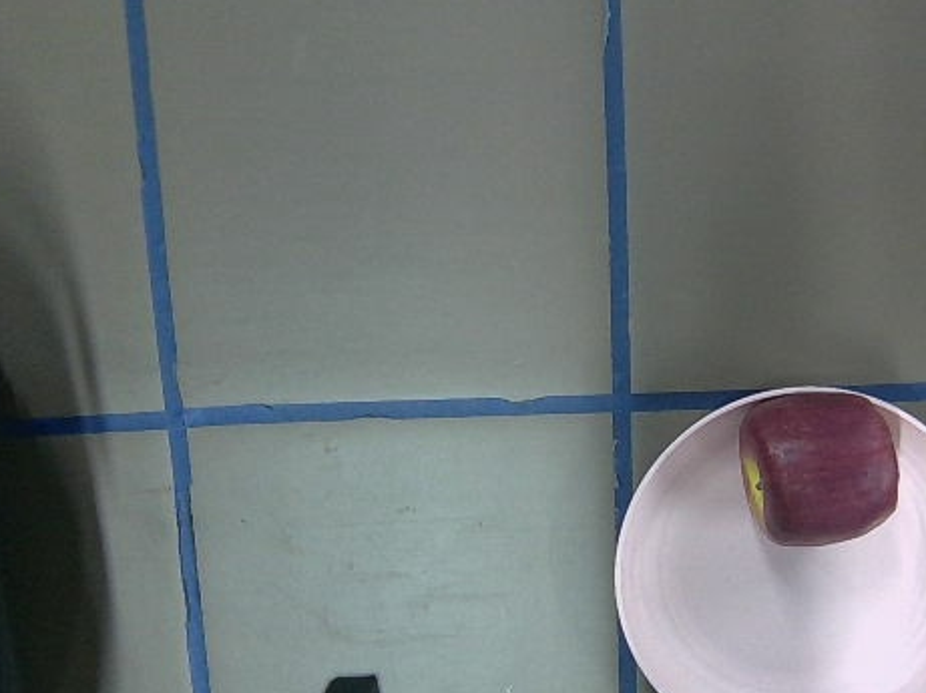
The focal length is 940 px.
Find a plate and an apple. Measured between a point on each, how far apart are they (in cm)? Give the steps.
Plate: at (800, 635), depth ≈ 52.3 cm
Apple: at (820, 467), depth ≈ 43.0 cm
Difference across the image ≈ 9.4 cm
Depth difference = 52.3 - 43.0 = 9.3 cm
Straight-line distance = sqrt(difference across the image^2 + depth difference^2) = sqrt(9.4^2 + 9.3^2) = 13.2 cm
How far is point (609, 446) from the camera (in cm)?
50.9
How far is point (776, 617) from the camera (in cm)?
52.1
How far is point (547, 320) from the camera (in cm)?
49.8
